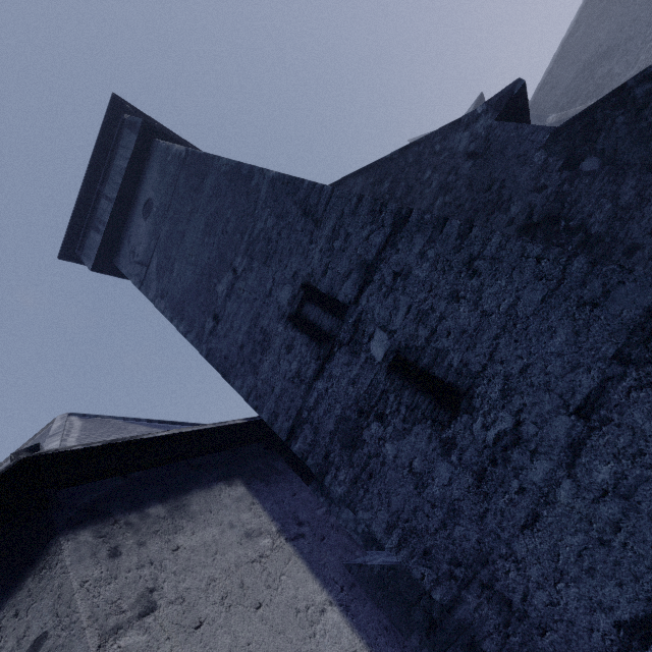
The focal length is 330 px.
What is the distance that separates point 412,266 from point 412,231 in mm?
402

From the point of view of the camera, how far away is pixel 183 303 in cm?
627

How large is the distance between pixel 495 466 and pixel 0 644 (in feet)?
13.8

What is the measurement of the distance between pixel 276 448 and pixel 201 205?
4.81 metres

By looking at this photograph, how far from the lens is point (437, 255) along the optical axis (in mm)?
3477

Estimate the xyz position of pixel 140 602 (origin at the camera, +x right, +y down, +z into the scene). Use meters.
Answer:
(-1.57, 2.33, 2.74)

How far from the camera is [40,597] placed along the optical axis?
8.65ft

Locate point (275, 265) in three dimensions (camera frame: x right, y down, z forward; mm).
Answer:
(-759, -912, 4906)

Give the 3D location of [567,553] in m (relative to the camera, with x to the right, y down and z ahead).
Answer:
(1.92, 1.81, 2.59)

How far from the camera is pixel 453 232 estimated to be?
3.40 metres

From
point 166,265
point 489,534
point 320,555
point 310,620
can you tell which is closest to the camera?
point 489,534

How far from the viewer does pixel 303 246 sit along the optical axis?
15.2 feet

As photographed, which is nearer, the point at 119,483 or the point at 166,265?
the point at 119,483

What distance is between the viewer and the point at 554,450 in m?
2.71

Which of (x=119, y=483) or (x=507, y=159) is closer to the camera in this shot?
(x=119, y=483)

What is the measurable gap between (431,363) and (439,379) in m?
0.18

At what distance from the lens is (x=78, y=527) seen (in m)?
3.06

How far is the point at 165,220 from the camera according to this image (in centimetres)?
707

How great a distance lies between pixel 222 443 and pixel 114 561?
186 cm

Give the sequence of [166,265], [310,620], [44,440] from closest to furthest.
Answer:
[310,620]
[44,440]
[166,265]

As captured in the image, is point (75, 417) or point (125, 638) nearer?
point (125, 638)

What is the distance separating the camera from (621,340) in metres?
2.54

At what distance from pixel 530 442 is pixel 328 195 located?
3675 millimetres
